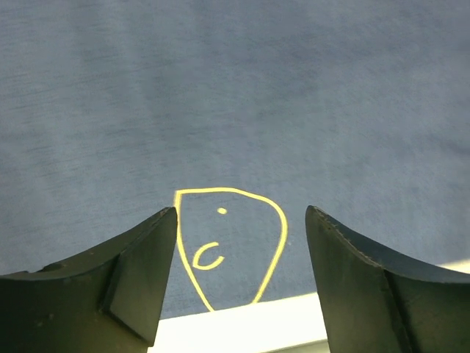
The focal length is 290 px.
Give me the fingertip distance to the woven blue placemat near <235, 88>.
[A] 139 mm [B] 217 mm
A
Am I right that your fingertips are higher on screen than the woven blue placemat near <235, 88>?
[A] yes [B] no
B
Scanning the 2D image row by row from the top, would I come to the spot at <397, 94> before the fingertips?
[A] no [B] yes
B
